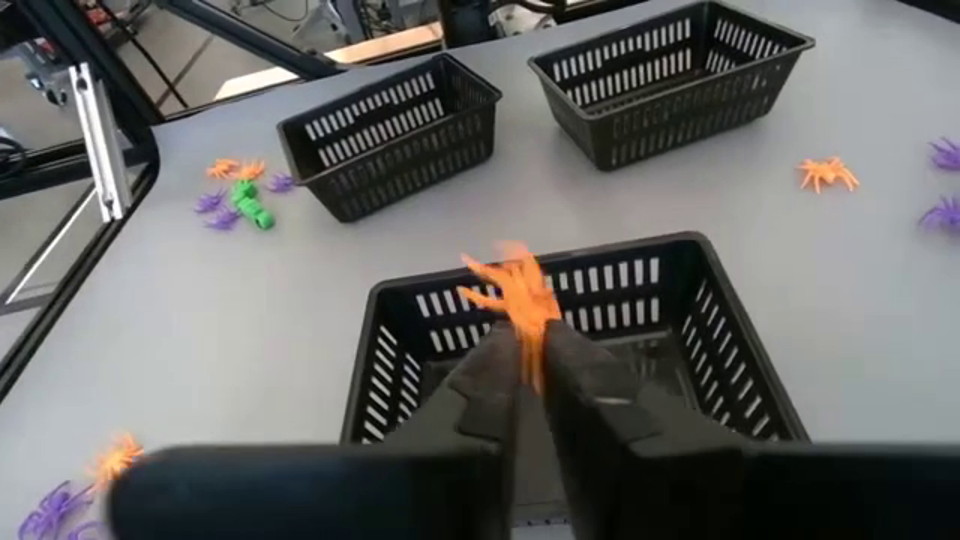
Centering the tool tip on the orange spider located at 825,171 calls for a sideways translation of 19.8 cm to the right.
The depth of the orange spider-like trinket located at 125,449 is 26.2 cm.
The basket located at 645,65 sits 36.1 cm from the gripper's fingertips.
